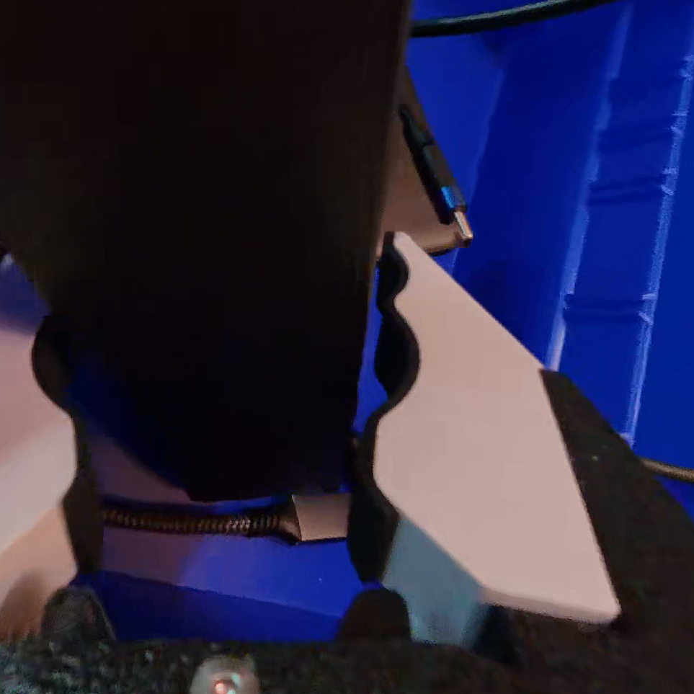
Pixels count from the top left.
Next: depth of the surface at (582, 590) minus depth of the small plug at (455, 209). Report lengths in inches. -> -4.0 inches
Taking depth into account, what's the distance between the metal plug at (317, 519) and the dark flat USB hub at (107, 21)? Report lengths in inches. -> 7.1 inches
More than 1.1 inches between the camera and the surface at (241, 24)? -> yes
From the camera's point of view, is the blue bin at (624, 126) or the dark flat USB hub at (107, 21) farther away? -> the blue bin
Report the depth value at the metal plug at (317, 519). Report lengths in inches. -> 8.0 inches
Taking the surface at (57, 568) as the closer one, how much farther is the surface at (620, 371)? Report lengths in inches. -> 5.6 inches
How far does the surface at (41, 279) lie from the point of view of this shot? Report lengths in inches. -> 2.9 inches
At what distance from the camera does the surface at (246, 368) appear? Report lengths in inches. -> 4.1 inches
